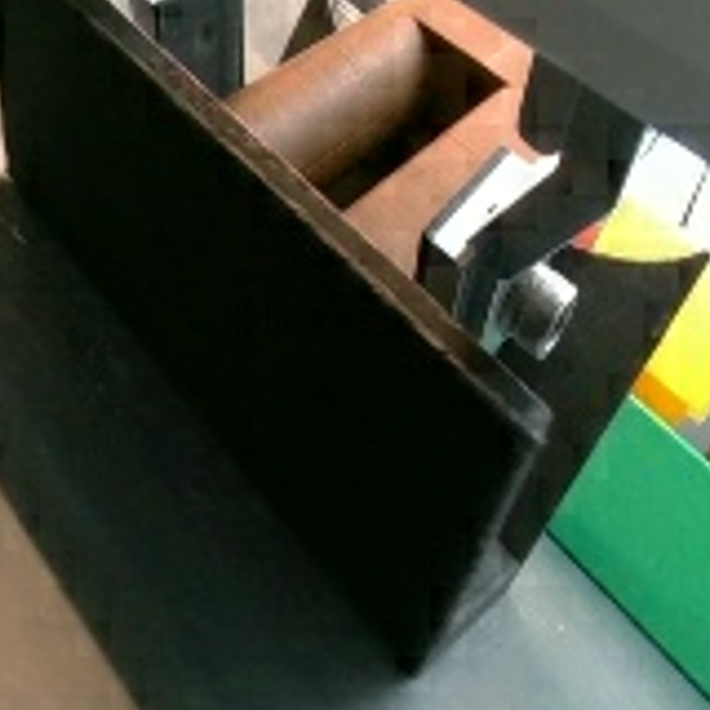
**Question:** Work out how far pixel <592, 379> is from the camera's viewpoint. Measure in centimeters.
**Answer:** Roughly 17.0 cm.

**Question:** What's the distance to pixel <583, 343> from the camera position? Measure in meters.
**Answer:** Roughly 0.171 m.

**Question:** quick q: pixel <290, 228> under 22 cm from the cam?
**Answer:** Yes.

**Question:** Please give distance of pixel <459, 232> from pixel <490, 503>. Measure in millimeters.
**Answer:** Roughly 31 mm.

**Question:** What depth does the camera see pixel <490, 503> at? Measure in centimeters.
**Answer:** Roughly 8.5 cm.

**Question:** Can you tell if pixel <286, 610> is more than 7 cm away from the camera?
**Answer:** Yes.

